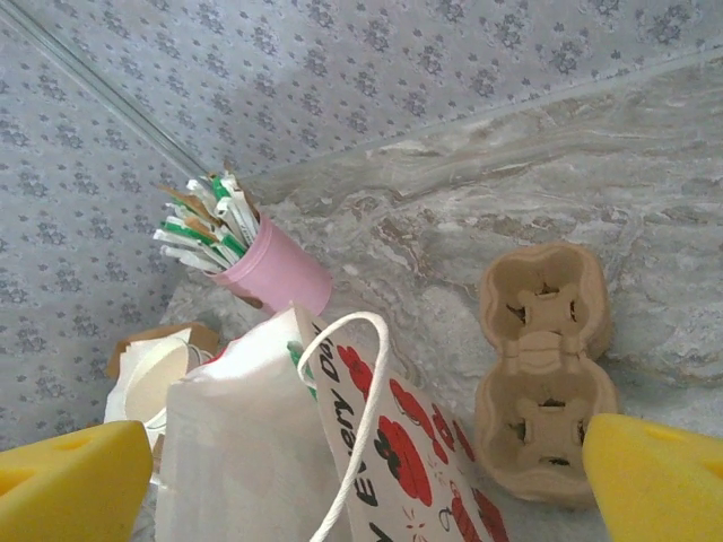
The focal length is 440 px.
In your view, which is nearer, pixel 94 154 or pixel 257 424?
pixel 257 424

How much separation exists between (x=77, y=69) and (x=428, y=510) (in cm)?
94.6

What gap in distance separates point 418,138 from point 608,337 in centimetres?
47.4

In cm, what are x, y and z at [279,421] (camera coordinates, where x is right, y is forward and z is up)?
(-6.8, 35.8, -12.2)

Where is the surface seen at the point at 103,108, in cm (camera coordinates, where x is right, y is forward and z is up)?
(-51.0, 85.8, 32.0)

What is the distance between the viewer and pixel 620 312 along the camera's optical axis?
16.65 inches

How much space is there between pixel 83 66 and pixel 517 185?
2.656 ft

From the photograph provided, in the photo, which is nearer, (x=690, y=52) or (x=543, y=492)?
(x=543, y=492)

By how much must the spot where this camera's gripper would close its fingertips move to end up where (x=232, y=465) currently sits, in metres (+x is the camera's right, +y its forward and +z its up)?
(-0.092, 0.212, -0.100)

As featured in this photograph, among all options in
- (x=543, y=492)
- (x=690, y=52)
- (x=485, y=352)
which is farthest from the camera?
(x=690, y=52)

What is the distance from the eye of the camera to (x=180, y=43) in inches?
28.90

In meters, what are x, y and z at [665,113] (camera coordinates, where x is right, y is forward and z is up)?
(0.355, 0.512, 0.186)

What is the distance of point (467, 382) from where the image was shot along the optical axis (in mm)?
469

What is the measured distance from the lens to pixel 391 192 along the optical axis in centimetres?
69.7

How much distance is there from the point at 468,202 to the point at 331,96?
325 mm

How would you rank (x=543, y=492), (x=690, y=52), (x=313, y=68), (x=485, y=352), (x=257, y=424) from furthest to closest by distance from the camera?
(x=313, y=68)
(x=690, y=52)
(x=485, y=352)
(x=257, y=424)
(x=543, y=492)

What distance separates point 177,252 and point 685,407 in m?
0.537

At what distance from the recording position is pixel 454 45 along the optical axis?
62.4cm

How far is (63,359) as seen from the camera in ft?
2.529

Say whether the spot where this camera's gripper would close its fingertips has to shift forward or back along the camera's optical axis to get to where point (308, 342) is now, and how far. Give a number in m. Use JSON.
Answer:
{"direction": "forward", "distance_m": 0.160}

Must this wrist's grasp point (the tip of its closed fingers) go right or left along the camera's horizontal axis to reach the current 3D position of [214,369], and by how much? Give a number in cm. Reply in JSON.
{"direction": "left", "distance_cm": 10.2}

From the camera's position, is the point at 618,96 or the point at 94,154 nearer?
the point at 618,96

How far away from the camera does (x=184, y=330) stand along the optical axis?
2.321 feet

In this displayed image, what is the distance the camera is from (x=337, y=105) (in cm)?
76.9

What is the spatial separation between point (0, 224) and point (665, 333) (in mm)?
929

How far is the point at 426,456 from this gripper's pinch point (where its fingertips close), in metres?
0.228

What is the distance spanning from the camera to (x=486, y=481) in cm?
40.2
